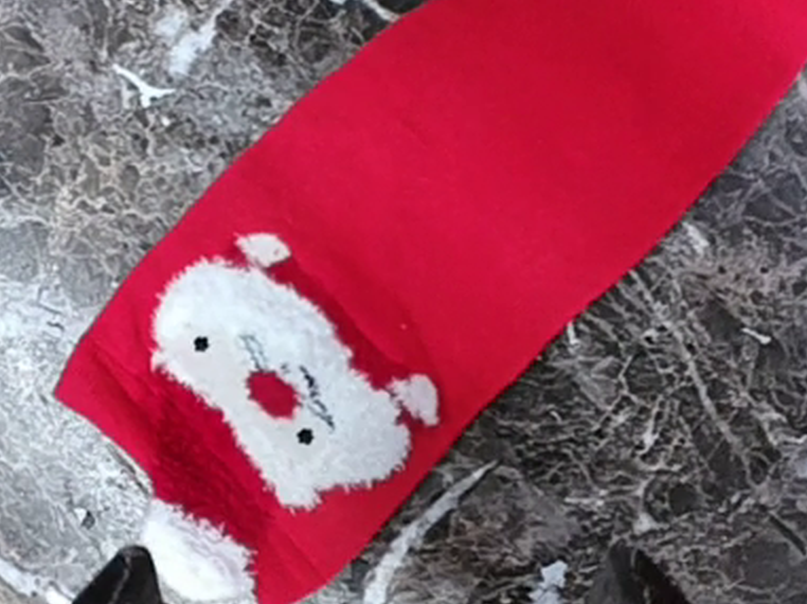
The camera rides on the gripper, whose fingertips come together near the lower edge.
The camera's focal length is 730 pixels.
- Which direction, left or right, aligns the end effector with the red fabric located at (475, 176)?
A) left
B) right
- B
- How far does the TCP still need to travel forward to reach the level of the red fabric located at (475, 176)?
A) 103 mm
B) 146 mm
- A
